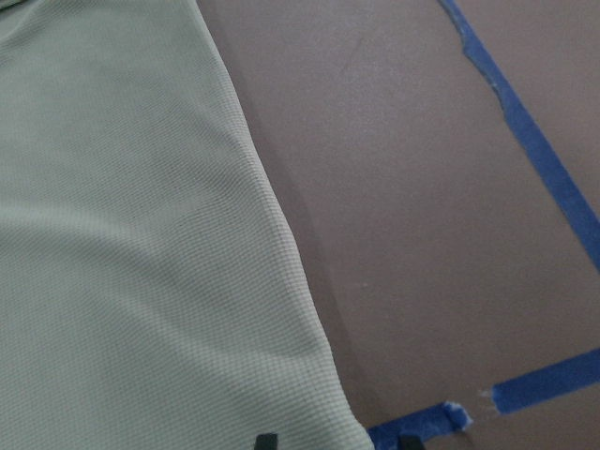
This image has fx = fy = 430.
**Question:** Is pixel <354, 191> further away from the camera than pixel <274, 46>? Yes or no?
**Answer:** no

**Question:** Work out how far pixel <60, 344> is from the camera's viewpoint. I need it in centimetres.
**Answer:** The depth of pixel <60, 344> is 20.2 cm.

**Question:** Compute the depth of pixel <43, 102> in camera coordinates. I need it in centimetres.
**Answer:** The picture puts pixel <43, 102> at a depth of 26.3 cm.

**Question:** In this photo, does pixel <214, 304> lie less than 9 cm from the point the shot was taken from? Yes or no?
**Answer:** no

**Question:** Distance of pixel <439, 67> from the lens in centimetres?
**Answer:** The depth of pixel <439, 67> is 20.4 cm.

